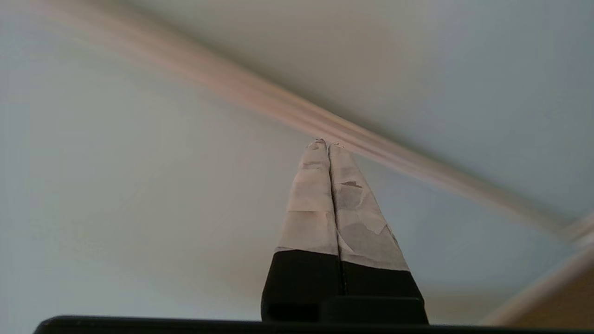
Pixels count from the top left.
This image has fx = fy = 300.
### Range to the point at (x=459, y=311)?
60.6cm

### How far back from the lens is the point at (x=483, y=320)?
65.1cm

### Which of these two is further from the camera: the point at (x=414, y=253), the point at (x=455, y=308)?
the point at (x=455, y=308)

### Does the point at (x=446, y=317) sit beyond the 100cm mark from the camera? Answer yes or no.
no

